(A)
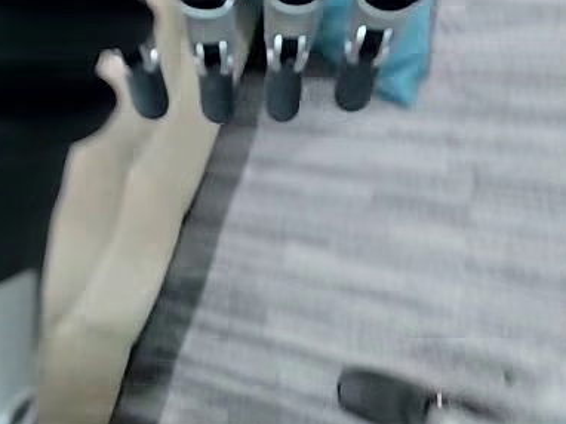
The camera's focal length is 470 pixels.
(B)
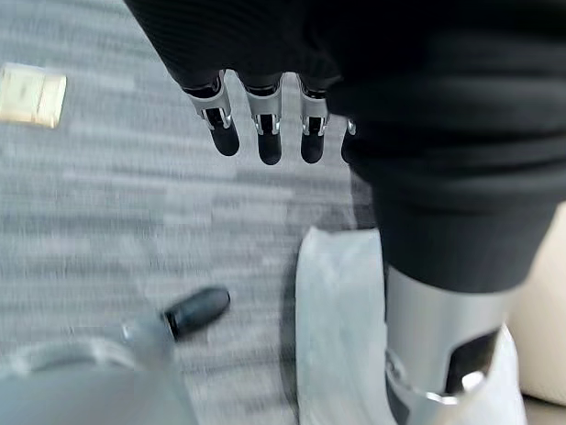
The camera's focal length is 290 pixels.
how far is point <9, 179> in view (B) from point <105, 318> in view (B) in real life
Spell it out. Twelve inches.
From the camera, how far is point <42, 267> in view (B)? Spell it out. Twenty inches.
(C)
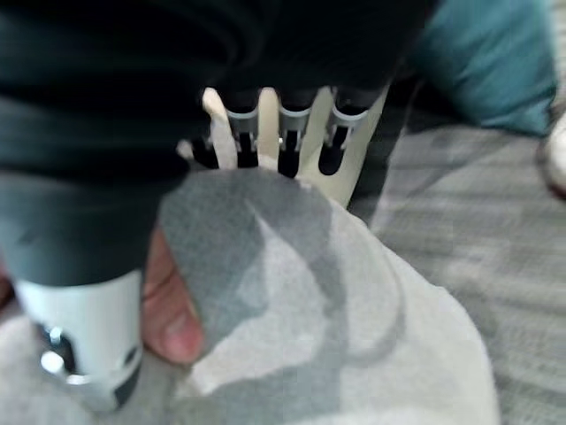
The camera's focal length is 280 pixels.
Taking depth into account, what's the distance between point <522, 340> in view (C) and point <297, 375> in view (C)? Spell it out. Fourteen inches.
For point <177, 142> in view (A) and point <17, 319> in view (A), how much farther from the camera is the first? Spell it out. Twenty-one inches.
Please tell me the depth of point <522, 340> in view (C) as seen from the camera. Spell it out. Twelve inches.
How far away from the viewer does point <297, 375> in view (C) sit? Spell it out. Five inches.
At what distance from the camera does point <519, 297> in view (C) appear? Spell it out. Thirteen inches.
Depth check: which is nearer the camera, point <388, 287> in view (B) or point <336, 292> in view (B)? Point <388, 287> in view (B).
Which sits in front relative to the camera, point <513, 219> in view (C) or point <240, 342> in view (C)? Point <240, 342> in view (C).
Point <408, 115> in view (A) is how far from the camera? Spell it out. Twenty-seven inches.
